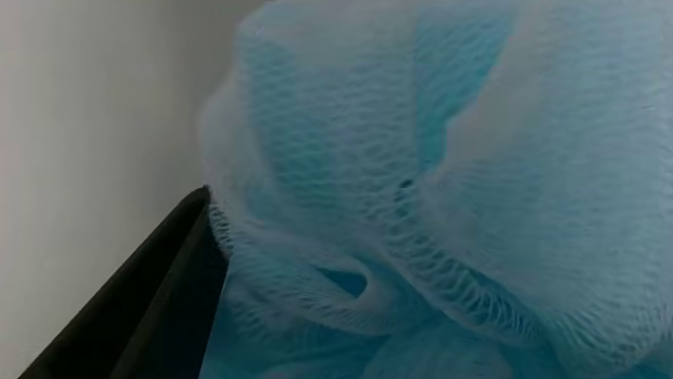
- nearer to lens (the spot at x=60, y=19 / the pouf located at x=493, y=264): pouf located at x=493, y=264
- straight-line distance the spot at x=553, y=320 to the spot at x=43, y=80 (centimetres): 17.3
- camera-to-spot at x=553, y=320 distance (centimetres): 8.5
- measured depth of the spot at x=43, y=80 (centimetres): 20.1
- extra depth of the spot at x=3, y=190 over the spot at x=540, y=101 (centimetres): 12.1
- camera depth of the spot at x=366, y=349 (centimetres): 10.5
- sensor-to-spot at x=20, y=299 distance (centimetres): 20.1
